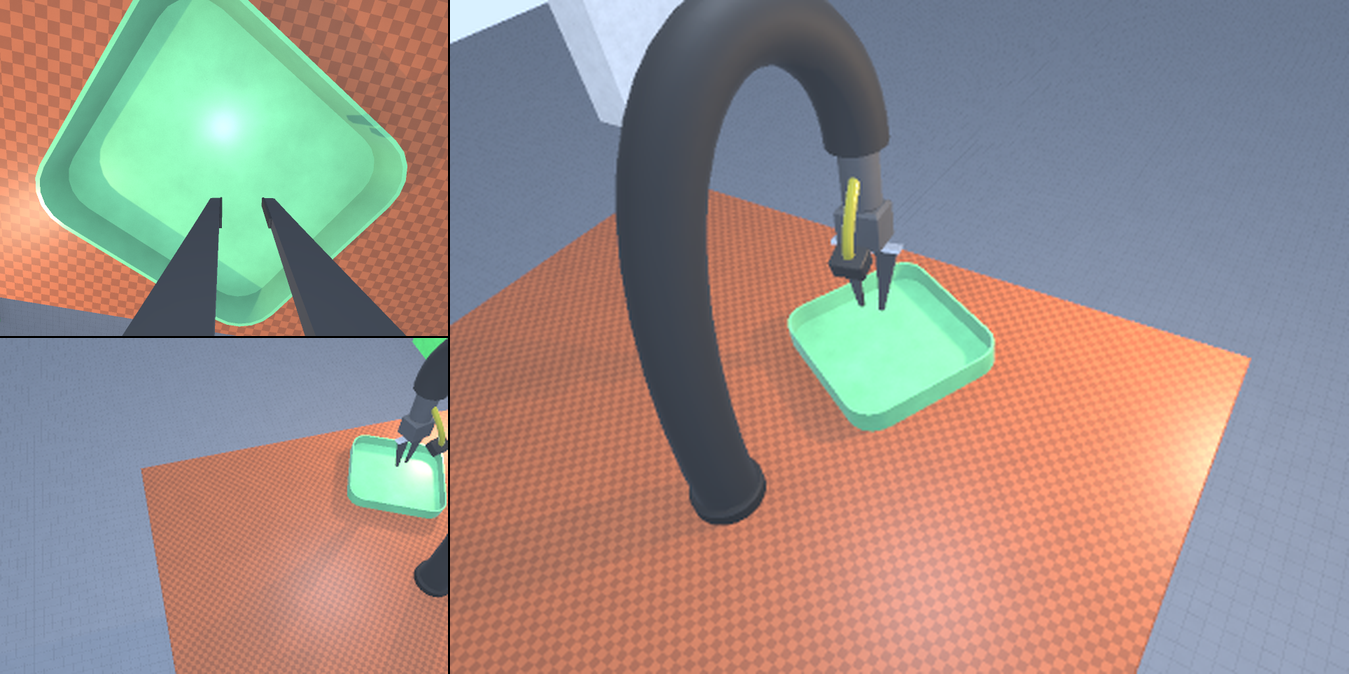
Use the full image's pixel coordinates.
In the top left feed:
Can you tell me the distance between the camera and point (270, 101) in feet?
0.58

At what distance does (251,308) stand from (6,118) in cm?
30.3

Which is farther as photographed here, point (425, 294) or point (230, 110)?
point (425, 294)

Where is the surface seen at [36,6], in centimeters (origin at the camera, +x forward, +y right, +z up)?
(16.1, -15.2, 13.0)

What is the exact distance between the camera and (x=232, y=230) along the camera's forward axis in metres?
0.21

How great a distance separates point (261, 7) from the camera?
161mm

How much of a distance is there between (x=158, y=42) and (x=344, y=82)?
163mm

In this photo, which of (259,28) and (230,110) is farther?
(230,110)

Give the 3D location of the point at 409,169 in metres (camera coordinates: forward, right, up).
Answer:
(0.195, 0.181, -0.002)

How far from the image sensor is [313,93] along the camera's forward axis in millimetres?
175

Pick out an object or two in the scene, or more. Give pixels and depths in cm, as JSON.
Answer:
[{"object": "tray", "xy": [215, 135], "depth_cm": 18.4}]

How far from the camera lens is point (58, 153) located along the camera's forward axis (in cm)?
16.5

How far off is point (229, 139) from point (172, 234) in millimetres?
116

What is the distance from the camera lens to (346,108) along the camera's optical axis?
15.6cm

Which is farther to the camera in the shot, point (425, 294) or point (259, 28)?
point (425, 294)

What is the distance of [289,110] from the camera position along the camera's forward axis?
0.585 ft

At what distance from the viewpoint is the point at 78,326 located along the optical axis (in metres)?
1.20

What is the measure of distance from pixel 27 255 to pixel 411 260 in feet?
1.40
